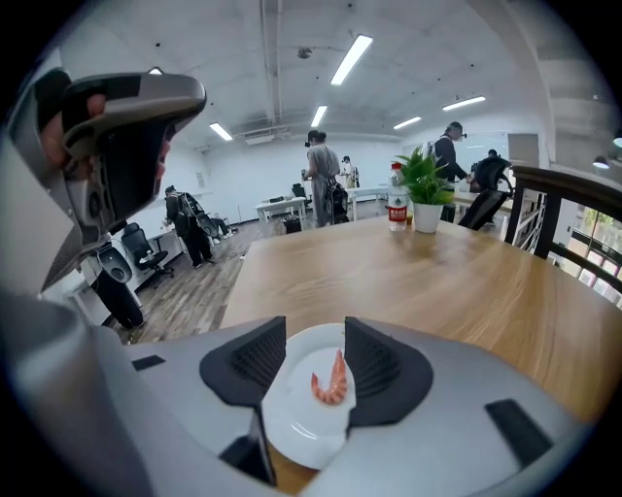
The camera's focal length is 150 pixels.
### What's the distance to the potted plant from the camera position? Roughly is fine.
41 cm.

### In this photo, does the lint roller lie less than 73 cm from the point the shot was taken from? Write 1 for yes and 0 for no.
I can't tell, because I don't see any lint roller.

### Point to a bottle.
x=397, y=206

